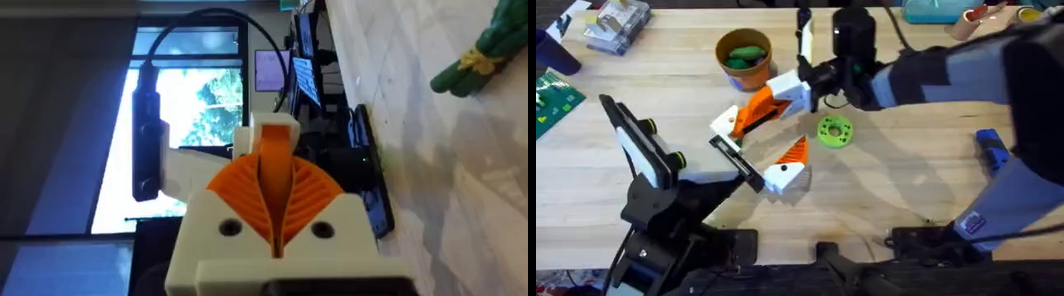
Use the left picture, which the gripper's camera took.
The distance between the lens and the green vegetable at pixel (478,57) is 0.203 metres.
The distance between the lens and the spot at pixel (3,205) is 2.222 metres.
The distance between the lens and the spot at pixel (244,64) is 3.131 metres.
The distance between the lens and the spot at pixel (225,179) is 0.143 metres.
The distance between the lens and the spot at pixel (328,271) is 0.088 metres.
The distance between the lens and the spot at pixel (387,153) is 0.401 metres.
